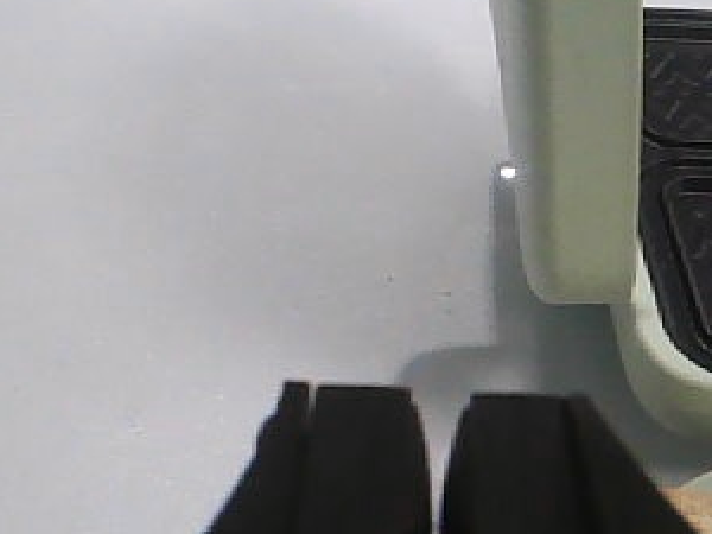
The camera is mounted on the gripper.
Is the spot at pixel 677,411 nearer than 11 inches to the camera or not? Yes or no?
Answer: no
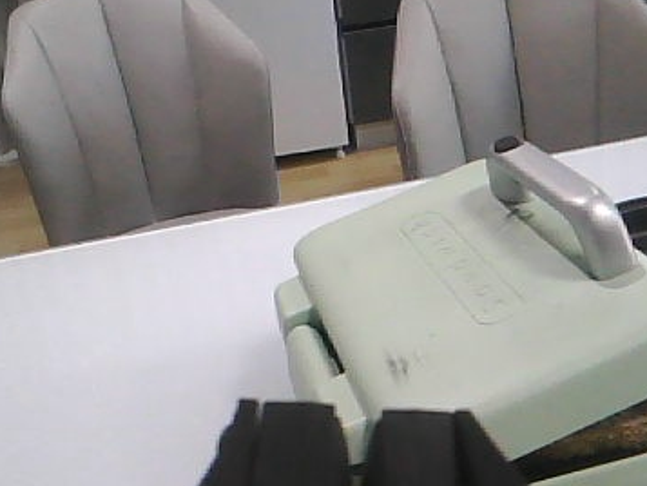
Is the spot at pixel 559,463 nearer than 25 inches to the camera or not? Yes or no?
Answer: yes
